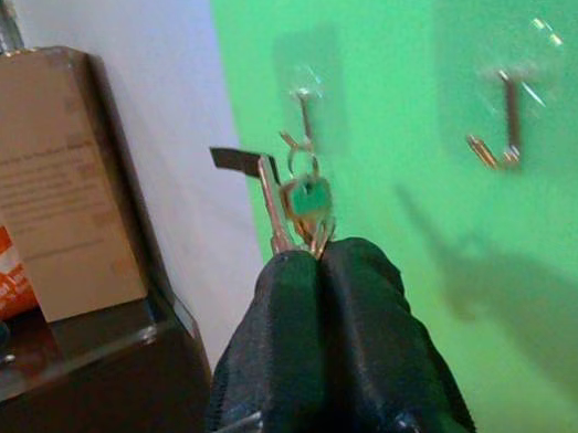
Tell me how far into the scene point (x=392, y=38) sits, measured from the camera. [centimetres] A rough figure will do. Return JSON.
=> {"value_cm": 15}
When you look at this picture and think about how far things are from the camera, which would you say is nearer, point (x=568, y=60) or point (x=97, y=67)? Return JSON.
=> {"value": "point (x=568, y=60)"}
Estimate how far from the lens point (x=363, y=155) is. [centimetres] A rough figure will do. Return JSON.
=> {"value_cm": 19}
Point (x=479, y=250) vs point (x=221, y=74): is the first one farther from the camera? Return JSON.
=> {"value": false}
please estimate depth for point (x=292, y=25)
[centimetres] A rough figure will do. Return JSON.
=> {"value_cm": 20}
